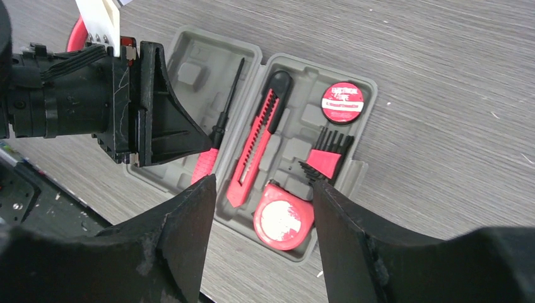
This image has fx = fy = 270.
**Question:** If the picture were mirrored top-to-bottom, would the tape measure then sit nearer the bottom edge than the round red roll?
(A) yes
(B) no
**Answer:** (B) no

**Question:** Suppose the round red roll is slid to the left in the camera's view while the gripper stays still. Relative to the gripper, is the round red roll moving toward it or away from it?
(A) toward it
(B) away from it
**Answer:** (A) toward it

